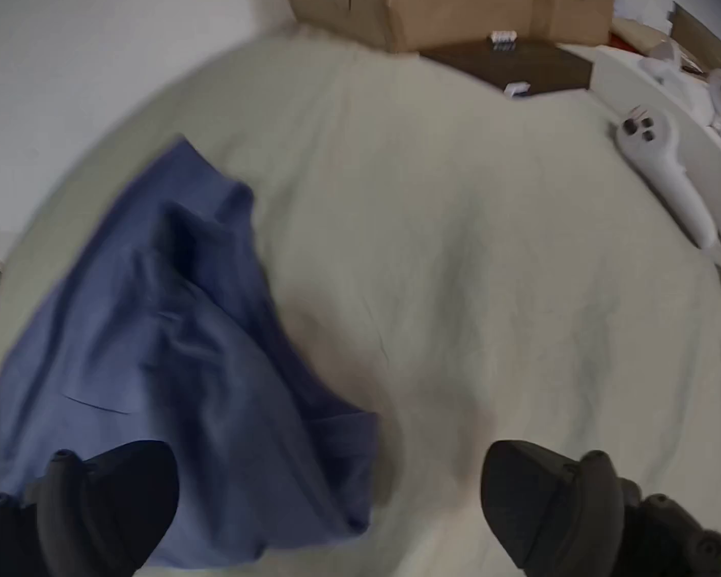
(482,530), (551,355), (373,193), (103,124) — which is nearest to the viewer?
(482,530)

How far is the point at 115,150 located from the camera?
38.4 centimetres

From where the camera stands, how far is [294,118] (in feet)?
0.803

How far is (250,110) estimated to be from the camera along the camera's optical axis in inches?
10.95

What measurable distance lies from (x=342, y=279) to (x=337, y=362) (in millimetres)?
44

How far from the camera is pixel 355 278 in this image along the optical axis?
0.154m

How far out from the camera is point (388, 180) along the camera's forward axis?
0.601 feet

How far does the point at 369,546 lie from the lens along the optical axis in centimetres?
9.2

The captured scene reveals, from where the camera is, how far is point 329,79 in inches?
11.00

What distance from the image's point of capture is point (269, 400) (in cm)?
11.7

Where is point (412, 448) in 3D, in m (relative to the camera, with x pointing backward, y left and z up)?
(-0.111, -0.024, -0.068)

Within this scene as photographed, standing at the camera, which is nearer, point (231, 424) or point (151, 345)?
point (231, 424)

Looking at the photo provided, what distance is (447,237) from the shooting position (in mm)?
156

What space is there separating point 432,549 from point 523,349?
0.099 metres

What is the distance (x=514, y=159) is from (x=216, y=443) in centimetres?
25.0

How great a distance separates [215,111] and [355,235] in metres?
0.311

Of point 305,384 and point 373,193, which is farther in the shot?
point 373,193

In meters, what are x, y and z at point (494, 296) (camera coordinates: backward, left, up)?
(-0.136, -0.068, -0.003)

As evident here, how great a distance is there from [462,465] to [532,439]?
0.035m

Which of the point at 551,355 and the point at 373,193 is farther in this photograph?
the point at 373,193

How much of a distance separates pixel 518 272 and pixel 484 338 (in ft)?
0.137

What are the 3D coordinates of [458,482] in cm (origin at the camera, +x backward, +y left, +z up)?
(-10.1, -4.4, -8.0)

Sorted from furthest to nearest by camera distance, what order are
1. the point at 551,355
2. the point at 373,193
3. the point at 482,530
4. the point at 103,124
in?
1. the point at 103,124
2. the point at 373,193
3. the point at 551,355
4. the point at 482,530
